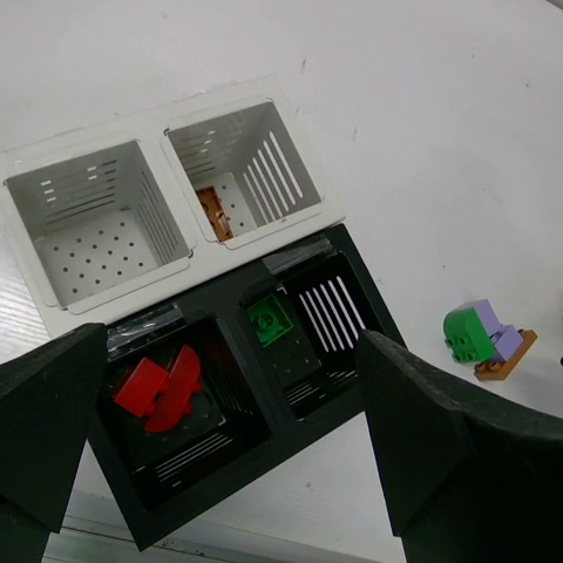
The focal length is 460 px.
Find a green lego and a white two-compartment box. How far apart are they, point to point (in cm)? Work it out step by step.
Green lego: at (467, 339), depth ~ 42.4 cm
White two-compartment box: at (97, 205), depth ~ 33.0 cm
Gap in the image plane ~ 32.9 cm
Depth gap = 42.4 - 33.0 = 9.4 cm
Straight-line distance = sqrt(gap in the image plane**2 + depth gap**2) = sqrt(32.9**2 + 9.4**2) = 34.2 cm
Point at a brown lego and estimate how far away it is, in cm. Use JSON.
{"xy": [486, 370], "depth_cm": 43.9}
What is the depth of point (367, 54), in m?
0.490
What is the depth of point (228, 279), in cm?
26.2
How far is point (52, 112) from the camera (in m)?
0.382
